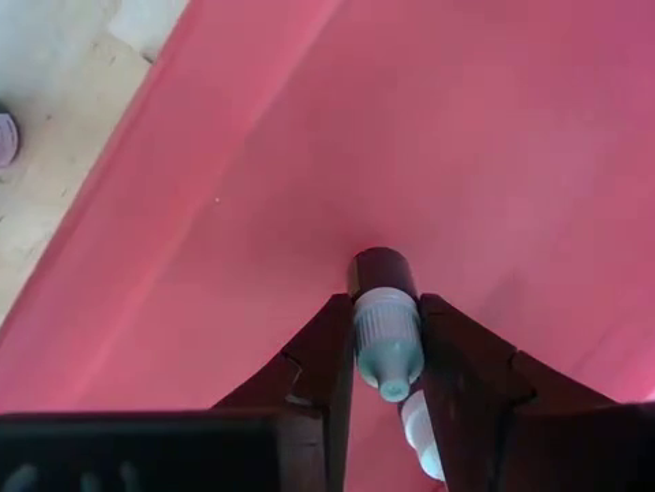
**Please report the distance between the lens and pixel (431, 204).**
131 millimetres

**What is the depth value of pixel (422, 472)?**
162 millimetres

**How far back from the lens is pixel (314, 207)?**
130 millimetres

**What depth would a depth sensor at the camera report for pixel (12, 325)?**
138 millimetres

**Depth reading at pixel (118, 103)?**
120 millimetres

